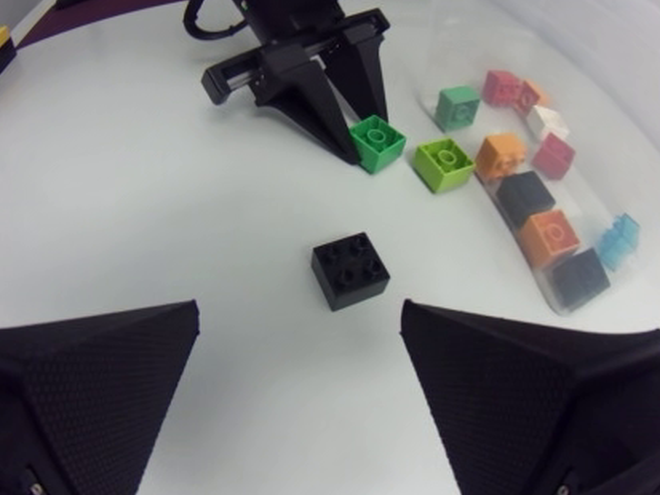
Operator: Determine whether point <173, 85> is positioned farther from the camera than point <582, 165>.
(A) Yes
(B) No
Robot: A
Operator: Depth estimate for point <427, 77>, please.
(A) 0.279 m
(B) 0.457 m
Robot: A
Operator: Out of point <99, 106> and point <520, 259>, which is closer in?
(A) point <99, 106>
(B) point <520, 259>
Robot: B
